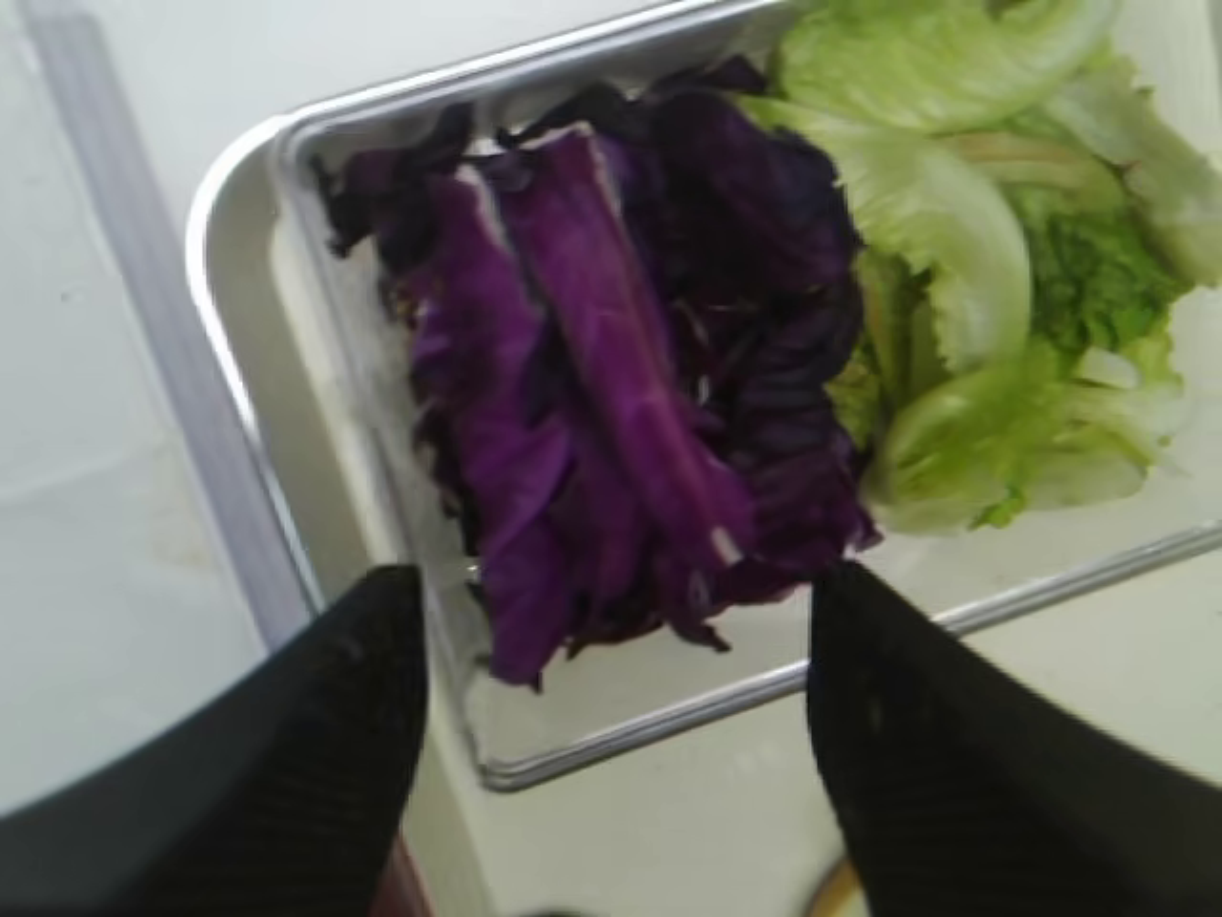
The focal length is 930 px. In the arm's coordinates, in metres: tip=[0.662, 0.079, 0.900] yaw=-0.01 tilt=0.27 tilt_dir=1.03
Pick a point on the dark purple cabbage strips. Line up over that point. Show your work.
Dark purple cabbage strips: at (611, 402)
Going straight down, the gripper lands at: (562, 492)
Error right in the picture ~ 0.010 m
Error up in the picture ~ 0.021 m
Picture right, in the arm's axes = (cos(yaw), sin(yaw)) = (cos(-0.01), sin(-0.01)) = (1.000, -0.010)
Picture up, in the arm's axes = (-sin(yaw), cos(yaw)) = (0.010, 1.000)
Move = error right * picture right + error up * picture up = 0.010 * (1.000, -0.010) + 0.021 * (0.010, 1.000) = (0.010, 0.021) m
Target = tip + move = (0.662, 0.079) + (0.010, 0.021) = (0.672, 0.100) m
Length of the move = sqrt(0.010**2 + 0.021**2) = 0.023 m
Already lined up (within 0.02 m)? 0.023 >= 0.02, so no
